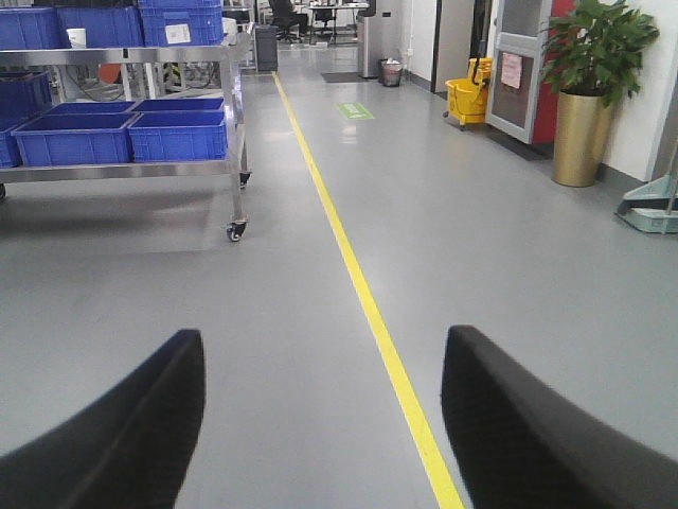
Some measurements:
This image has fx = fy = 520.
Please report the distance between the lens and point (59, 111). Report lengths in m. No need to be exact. 2.60 meters
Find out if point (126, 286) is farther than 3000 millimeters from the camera no
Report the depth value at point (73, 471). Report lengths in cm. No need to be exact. 7 centimeters
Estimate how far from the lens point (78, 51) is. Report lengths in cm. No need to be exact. 202 centimeters
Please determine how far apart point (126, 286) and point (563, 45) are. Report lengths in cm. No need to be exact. 263 centimeters
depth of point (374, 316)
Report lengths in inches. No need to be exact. 74 inches
